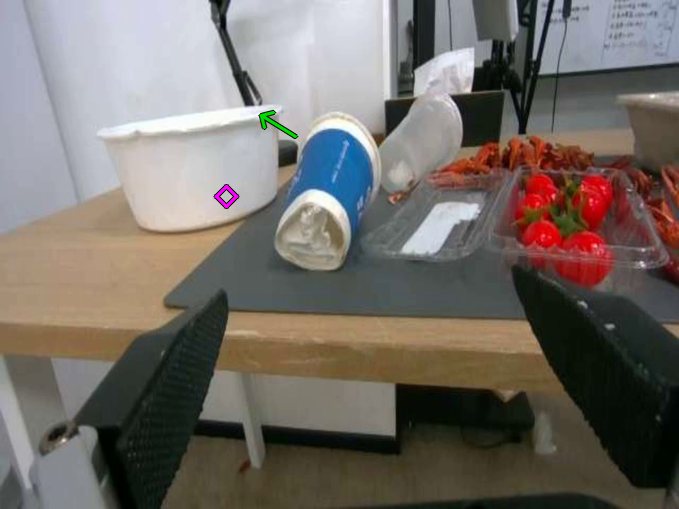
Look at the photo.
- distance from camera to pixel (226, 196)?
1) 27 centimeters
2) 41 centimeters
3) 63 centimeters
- 2
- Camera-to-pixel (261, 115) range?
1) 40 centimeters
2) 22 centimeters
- 1
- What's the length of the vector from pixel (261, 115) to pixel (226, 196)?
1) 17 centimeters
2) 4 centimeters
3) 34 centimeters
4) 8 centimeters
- 4
